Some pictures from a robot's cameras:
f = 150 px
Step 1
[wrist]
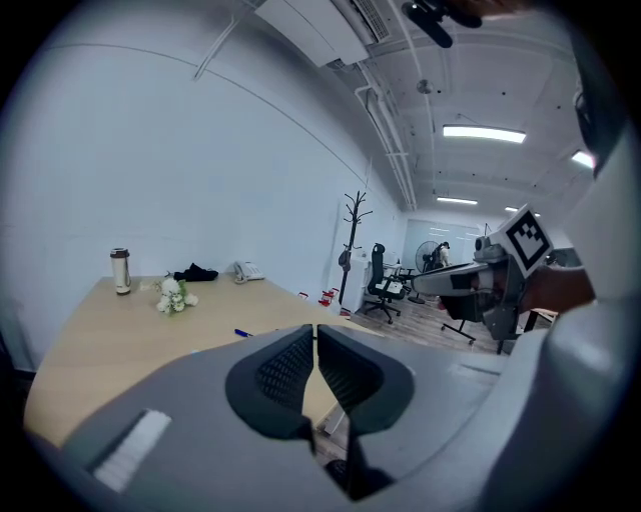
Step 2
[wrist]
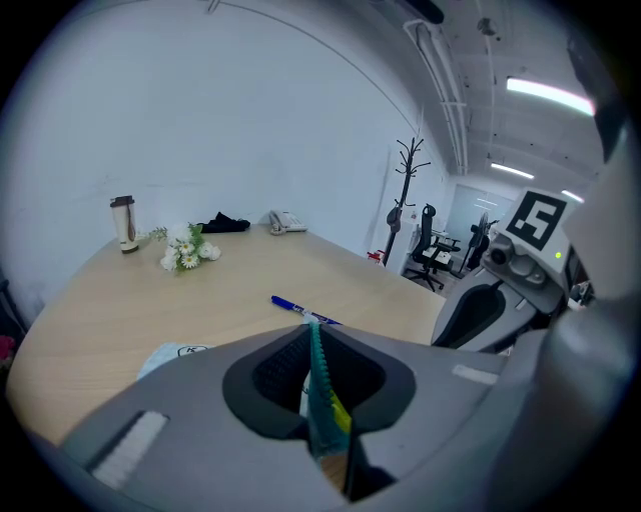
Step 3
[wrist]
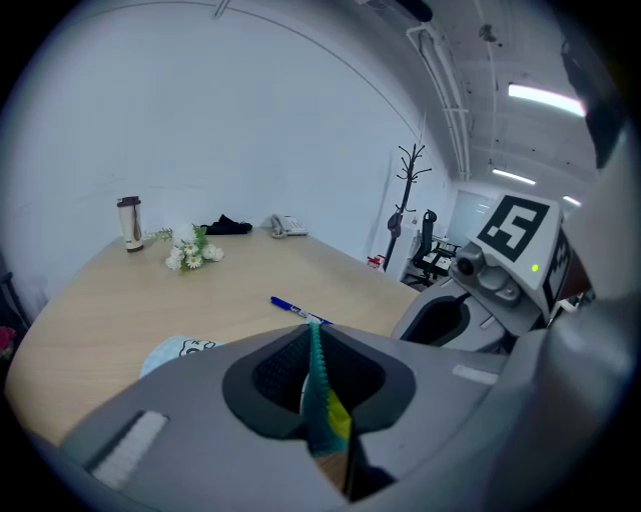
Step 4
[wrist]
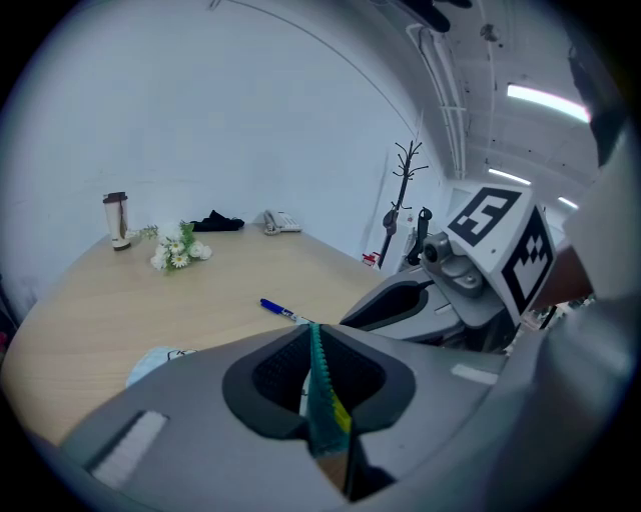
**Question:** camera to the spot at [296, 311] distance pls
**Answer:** 27 cm

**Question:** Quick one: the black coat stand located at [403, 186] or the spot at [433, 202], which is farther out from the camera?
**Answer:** The spot at [433, 202]

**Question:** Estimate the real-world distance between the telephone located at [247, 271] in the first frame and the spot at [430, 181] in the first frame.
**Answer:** 564 cm

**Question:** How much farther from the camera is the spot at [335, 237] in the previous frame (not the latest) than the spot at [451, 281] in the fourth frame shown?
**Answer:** 121 cm

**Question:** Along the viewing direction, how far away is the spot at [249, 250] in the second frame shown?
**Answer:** 49 cm

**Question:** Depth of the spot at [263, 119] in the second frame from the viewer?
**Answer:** 62 cm

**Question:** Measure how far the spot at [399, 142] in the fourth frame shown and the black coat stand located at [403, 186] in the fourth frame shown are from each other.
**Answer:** 69 cm

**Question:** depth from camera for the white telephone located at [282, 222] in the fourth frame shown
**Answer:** 76 cm

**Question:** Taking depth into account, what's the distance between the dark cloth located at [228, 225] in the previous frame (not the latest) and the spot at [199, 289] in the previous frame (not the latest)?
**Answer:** 50 cm

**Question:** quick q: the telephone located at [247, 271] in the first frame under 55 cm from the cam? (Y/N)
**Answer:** N

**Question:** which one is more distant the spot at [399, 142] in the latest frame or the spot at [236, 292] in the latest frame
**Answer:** The spot at [399, 142] in the latest frame

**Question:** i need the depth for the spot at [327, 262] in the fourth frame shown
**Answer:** 50 cm

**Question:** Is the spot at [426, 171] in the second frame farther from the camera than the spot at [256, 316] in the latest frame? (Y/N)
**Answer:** Y

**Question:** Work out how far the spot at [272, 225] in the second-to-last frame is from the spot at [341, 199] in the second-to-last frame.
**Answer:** 64 cm

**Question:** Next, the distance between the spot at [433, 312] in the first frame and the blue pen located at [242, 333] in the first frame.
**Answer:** 361 cm

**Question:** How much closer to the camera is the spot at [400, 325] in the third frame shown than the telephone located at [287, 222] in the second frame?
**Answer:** 63 cm

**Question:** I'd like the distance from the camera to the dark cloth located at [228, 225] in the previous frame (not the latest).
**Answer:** 68 cm

